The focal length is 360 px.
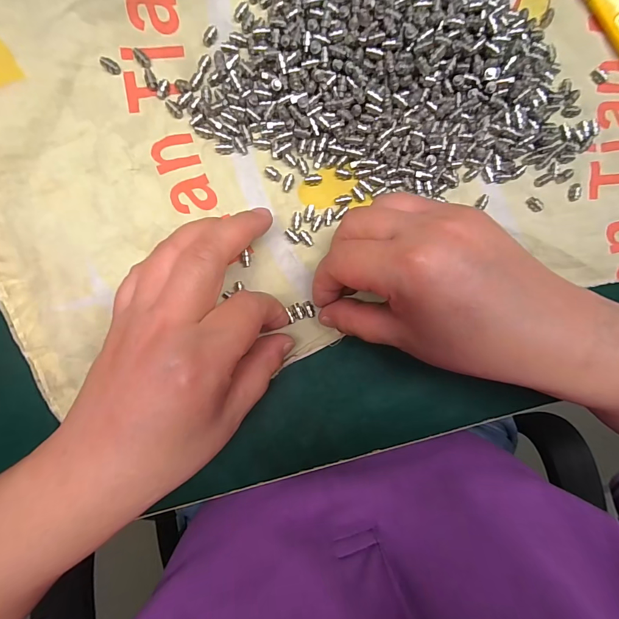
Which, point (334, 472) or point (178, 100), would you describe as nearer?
point (178, 100)

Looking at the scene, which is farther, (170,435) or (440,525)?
(440,525)

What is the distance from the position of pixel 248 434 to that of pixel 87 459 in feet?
0.300

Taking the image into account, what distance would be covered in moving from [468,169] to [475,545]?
21.2 cm

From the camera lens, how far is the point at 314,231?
21.5cm

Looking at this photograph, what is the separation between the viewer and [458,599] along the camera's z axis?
0.570 feet

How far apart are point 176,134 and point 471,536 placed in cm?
27.4

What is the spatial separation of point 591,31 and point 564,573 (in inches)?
12.34

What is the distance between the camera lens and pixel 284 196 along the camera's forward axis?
215 mm

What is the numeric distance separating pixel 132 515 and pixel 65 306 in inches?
4.61

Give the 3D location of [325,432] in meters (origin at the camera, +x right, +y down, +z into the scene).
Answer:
(0.010, 0.076, 0.223)

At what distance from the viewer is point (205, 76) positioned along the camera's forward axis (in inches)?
8.06

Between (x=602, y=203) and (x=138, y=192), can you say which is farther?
(x=602, y=203)

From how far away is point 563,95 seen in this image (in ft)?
0.733

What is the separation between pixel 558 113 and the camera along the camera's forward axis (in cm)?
22.5

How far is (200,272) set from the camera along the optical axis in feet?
0.504

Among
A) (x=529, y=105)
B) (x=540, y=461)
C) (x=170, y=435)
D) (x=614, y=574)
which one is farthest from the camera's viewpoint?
(x=540, y=461)

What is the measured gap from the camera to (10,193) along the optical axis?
192mm

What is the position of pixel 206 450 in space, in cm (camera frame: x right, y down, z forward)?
(-4.8, 6.5, 16.6)

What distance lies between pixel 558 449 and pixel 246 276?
0.405m

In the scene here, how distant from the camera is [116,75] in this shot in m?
0.203

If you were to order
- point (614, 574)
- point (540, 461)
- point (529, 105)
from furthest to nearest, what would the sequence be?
1. point (540, 461)
2. point (529, 105)
3. point (614, 574)

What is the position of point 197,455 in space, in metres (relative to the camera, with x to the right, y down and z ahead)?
(-0.051, 0.066, 0.162)
